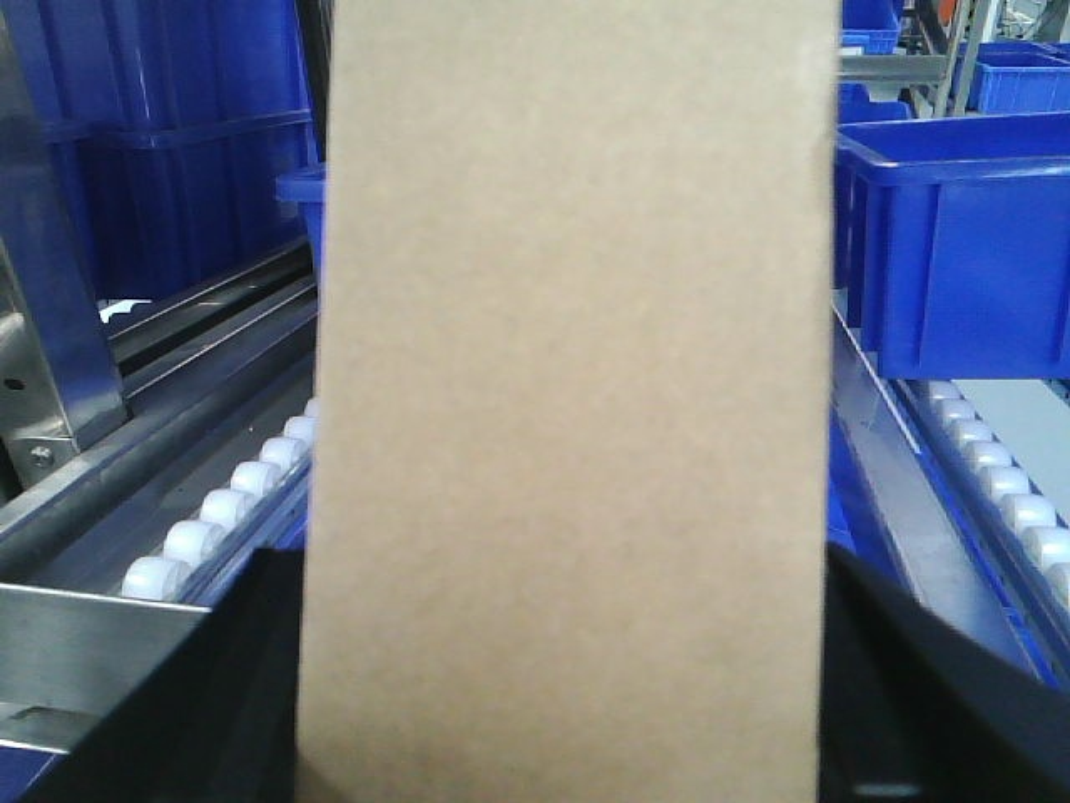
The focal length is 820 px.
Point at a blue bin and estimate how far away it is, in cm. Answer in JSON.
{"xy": [952, 250], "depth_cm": 58.8}
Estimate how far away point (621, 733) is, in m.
0.08
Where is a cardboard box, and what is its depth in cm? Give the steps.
Location: (579, 301)
Edge pixels: (316, 393), (826, 409)
Size in the image = sqrt((826 - 316)**2 + (409 - 393)**2) = 510 px
True size ~ 5.2 cm
Depth = focal length * true size / size in the image = 820 * 5.2 / 510 = 8.4 cm
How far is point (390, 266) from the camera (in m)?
0.08
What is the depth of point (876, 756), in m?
0.08
